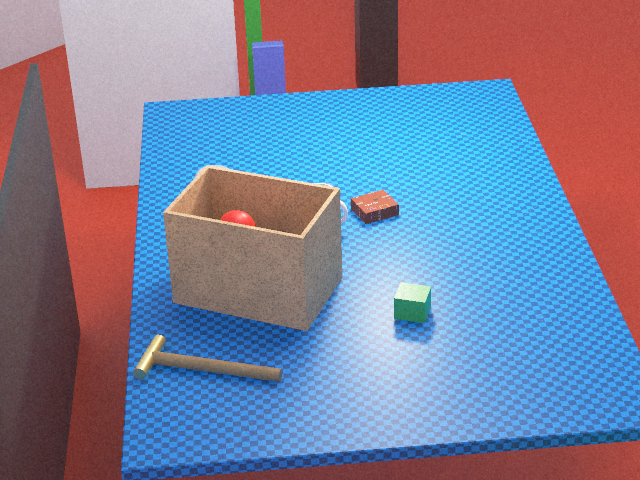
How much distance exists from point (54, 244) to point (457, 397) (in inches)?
57.58

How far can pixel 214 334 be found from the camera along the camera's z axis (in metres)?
2.651

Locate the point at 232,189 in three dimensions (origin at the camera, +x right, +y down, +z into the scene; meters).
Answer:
(-0.184, -0.106, 2.782)

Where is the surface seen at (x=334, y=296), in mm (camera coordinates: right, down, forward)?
(30, 117, 2750)

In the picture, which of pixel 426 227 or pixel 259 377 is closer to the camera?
pixel 259 377

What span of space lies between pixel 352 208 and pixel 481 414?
0.758 meters

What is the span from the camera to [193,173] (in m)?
3.204

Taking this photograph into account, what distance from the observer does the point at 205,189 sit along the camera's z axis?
9.119 feet

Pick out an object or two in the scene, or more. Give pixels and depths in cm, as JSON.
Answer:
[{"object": "block", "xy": [412, 302], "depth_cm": 264.3}, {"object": "hammer", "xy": [199, 364], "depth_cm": 253.8}]

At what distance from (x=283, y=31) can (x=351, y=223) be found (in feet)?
9.491

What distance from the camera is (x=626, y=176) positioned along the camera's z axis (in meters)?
4.604

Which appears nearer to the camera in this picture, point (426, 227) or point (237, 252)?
point (237, 252)

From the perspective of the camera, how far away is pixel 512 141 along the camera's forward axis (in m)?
3.290

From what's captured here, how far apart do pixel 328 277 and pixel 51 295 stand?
99.3 cm

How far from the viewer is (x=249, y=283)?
2.643 m

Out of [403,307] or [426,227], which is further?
[426,227]

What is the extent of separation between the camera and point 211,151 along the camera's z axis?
129.70 inches

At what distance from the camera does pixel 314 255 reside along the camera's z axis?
2.612 meters
